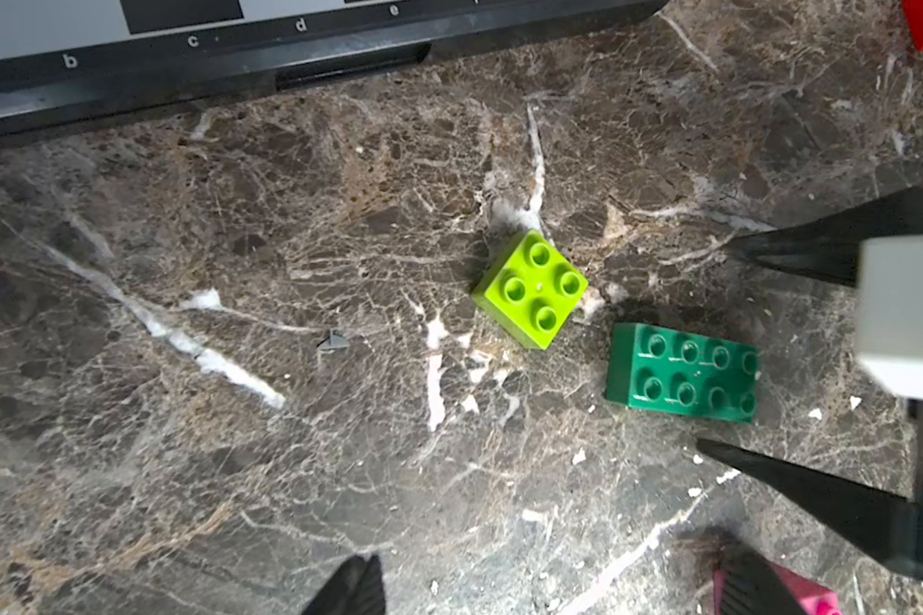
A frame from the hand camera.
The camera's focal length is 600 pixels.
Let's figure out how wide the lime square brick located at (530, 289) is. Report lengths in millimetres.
34mm
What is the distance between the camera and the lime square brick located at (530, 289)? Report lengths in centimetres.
22.6cm
